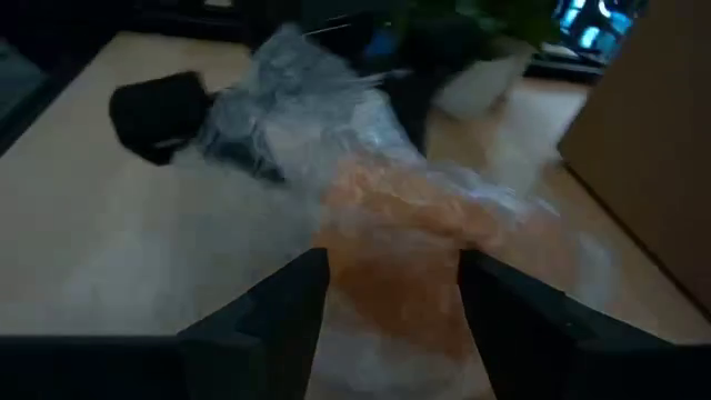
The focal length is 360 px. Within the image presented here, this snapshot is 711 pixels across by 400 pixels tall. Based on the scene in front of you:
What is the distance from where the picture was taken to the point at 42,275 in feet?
0.617

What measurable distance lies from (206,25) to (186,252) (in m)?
0.395

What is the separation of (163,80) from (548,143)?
15.58 inches

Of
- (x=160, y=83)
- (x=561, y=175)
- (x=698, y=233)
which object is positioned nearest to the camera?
(x=160, y=83)

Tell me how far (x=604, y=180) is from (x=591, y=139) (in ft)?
0.131

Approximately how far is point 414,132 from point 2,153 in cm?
29.1

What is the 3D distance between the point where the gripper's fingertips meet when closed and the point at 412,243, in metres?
0.013

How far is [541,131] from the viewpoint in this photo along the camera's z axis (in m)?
0.430

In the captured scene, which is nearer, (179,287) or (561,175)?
(179,287)

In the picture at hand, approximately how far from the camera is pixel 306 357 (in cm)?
8.2

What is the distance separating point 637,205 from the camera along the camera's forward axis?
28.5 cm

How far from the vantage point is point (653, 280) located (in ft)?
0.872

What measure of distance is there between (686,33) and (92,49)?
561 millimetres

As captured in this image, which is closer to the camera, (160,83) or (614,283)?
(160,83)

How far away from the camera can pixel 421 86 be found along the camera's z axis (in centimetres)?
20.7

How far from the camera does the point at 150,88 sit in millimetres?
157

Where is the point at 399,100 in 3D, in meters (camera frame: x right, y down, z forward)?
(0.024, -0.056, 0.199)

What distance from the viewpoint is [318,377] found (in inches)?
6.73

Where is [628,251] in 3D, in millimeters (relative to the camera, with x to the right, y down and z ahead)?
(219, 40, 287)

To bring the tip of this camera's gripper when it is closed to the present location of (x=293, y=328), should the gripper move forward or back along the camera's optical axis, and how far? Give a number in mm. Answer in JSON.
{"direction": "back", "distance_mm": 39}

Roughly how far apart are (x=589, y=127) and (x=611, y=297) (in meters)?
0.160

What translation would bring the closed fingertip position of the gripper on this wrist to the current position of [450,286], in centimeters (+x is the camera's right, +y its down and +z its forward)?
(2.1, 0.9, 1.0)

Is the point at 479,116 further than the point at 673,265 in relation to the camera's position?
Yes

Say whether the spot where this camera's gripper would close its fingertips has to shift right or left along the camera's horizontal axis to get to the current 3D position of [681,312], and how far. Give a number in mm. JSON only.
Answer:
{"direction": "right", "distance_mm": 214}

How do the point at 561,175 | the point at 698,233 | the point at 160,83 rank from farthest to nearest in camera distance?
1. the point at 561,175
2. the point at 698,233
3. the point at 160,83

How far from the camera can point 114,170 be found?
10.25 inches

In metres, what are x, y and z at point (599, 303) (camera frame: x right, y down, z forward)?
(0.164, 0.069, 0.239)
